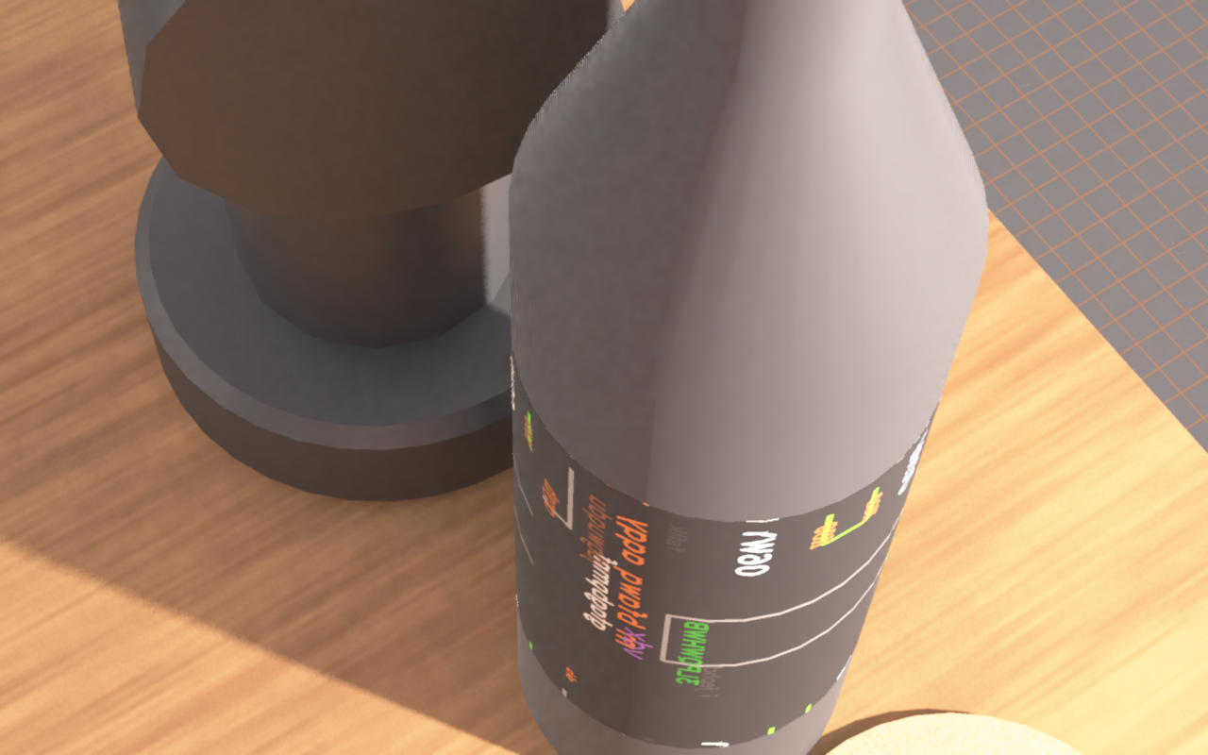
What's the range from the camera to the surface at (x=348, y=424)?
49.0 centimeters
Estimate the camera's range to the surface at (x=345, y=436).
49.1 centimeters
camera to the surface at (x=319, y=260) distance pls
47.0 centimeters
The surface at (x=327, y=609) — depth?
50.5 centimeters
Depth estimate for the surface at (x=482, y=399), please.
49.4 centimeters
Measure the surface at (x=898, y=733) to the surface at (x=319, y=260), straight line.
16.8 centimeters
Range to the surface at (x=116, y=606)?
50.4 centimeters
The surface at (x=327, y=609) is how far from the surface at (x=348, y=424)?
4.7 centimeters
